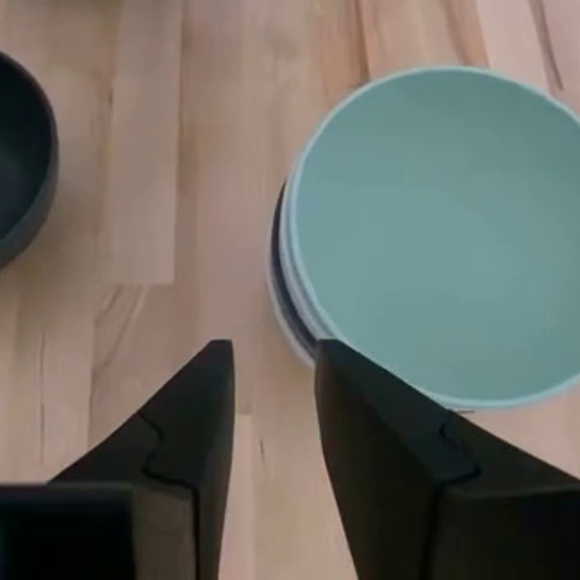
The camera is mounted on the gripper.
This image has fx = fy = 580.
(1) For alignment with the mint green bowl @ (468, 243), would you move the gripper left or right?
Solution: right
(2) Along the tool's pointing axis, how far past the tip is the mint green bowl @ (468, 243)?
Solution: approx. 17.3 centimeters
